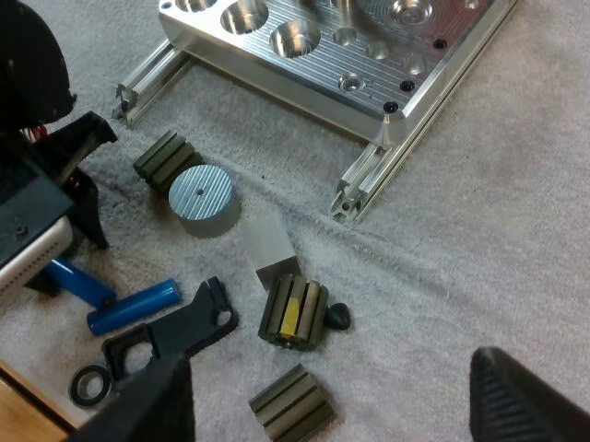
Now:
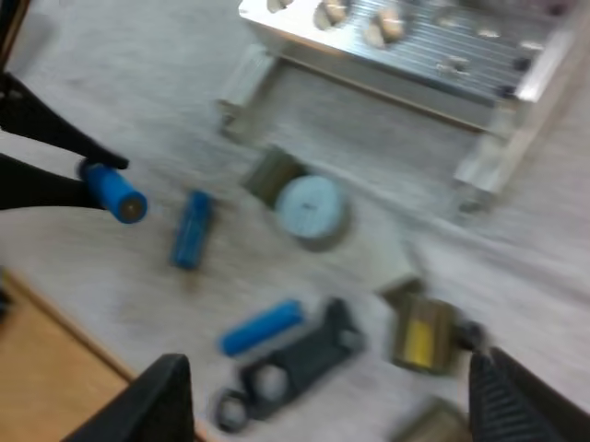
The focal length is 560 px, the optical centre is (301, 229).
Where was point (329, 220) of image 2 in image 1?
[219, 204]
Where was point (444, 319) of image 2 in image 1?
[318, 298]
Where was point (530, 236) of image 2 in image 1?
[399, 236]
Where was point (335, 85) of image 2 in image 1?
[237, 87]
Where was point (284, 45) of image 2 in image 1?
[192, 42]
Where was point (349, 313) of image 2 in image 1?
[227, 294]
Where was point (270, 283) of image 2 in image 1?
[152, 264]
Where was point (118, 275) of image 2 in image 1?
out of view
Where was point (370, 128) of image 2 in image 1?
[266, 130]
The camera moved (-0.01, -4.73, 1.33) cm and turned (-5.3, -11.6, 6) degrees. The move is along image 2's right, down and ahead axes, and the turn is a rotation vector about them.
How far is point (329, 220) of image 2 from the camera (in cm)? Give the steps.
In image 1: (219, 204)
Lens distortion: small
With the camera's turn undone = (219, 204) rotated by (5.3, 11.6, -6) degrees = (328, 155)
Parallax in y = 155 − 220 = -65 px
Pixels from centre = 155 − 229 = -74 px
Depth = (focal length × move down − pixels from centre × move ahead) / parallax = (560 × (-4.73) − (-74) × 1.33) / (-65) = (-2648.8 − (-98.42)) / (-65) = -2550.38 / (-65) = 39.2 cm
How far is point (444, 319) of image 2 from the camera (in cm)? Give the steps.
In image 1: (318, 298)
Lens distortion: small
With the camera's turn undone = (318, 298) rotated by (5.3, 11.6, -6) degrees = (438, 239)
Parallax in y = 239 − 319 = -80 px
Pixels from centre = 239 − 229 = 10 px
Depth = (focal length × move down − pixels from centre × move ahead) / parallax = (560 × (-4.73) − 10 × 1.33) / (-80) = (-2648.8 − 13.3) / (-80) = -2662.1 / (-80) = 33.3 cm
